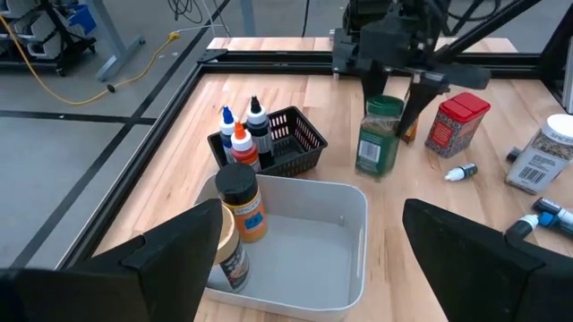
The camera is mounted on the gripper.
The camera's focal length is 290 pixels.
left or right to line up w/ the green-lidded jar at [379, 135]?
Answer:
Right.
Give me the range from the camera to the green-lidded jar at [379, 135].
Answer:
I'd say 36.6 centimeters.
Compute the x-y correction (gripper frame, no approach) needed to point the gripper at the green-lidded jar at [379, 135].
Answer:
Move 10.3 centimeters right and 3.6 centimeters down.
